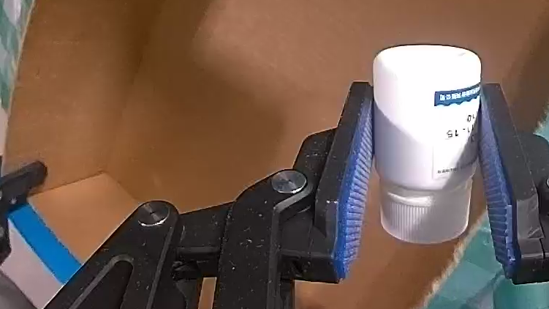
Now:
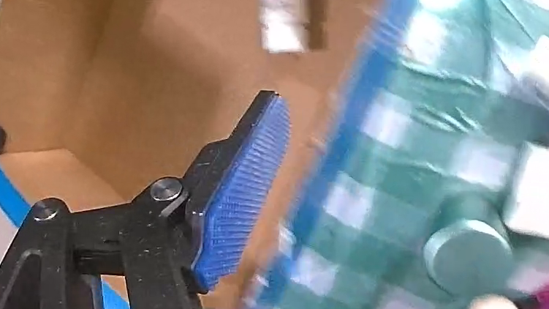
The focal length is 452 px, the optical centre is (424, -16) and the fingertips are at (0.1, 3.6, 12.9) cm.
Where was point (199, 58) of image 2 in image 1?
[260, 84]
